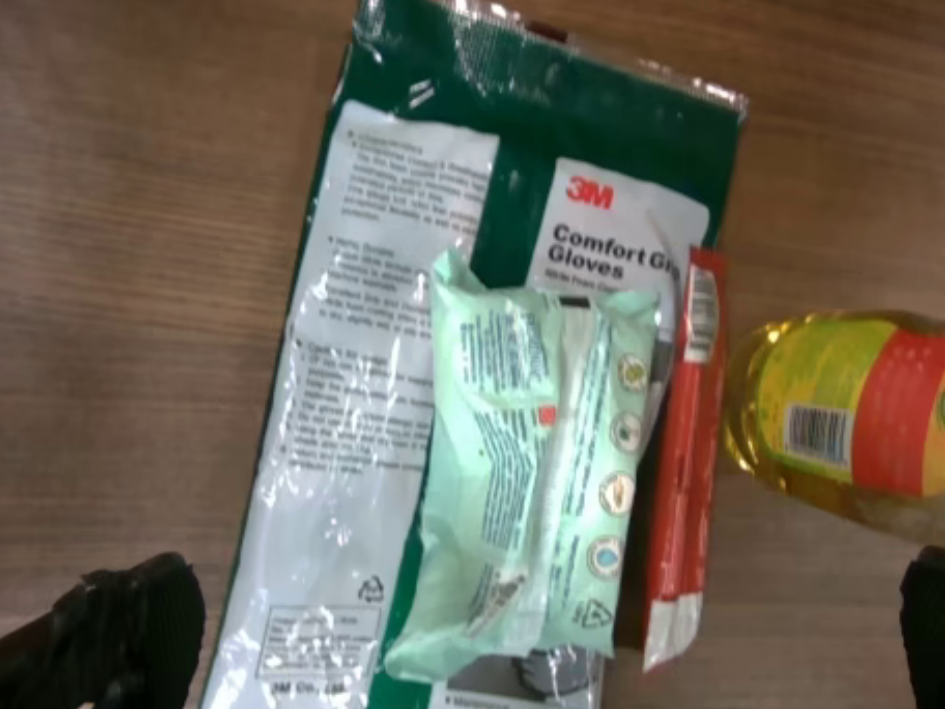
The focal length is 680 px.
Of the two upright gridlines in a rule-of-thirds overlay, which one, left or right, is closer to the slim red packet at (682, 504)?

right

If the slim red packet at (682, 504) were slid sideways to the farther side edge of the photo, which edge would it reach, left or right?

left

